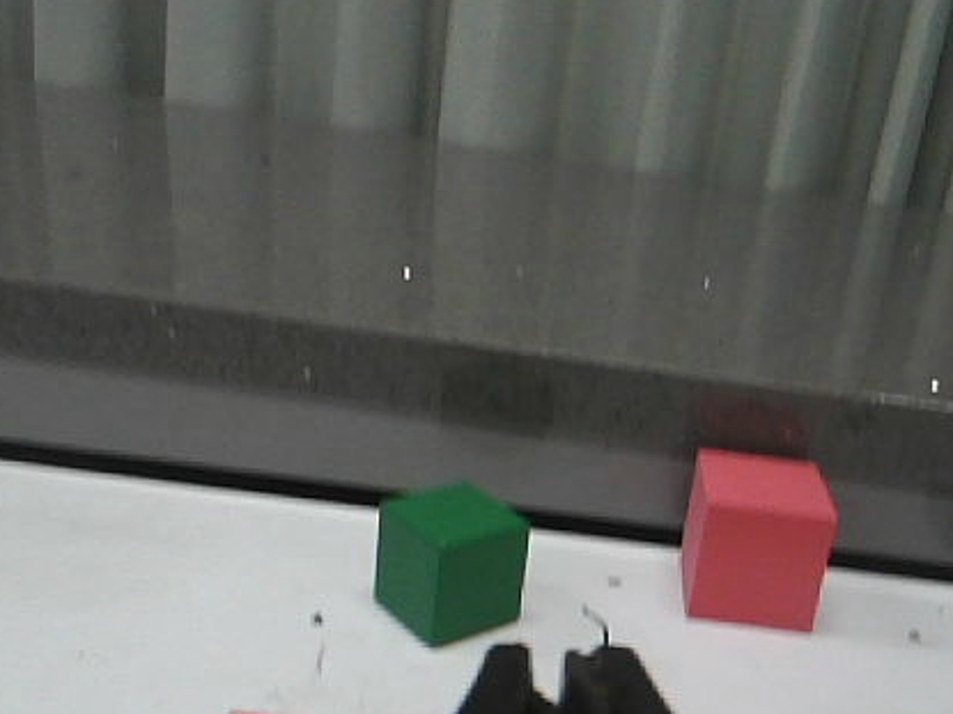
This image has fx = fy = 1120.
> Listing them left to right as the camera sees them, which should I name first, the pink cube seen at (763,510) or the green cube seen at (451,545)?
The green cube
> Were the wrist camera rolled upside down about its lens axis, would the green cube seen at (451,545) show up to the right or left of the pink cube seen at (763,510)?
Right
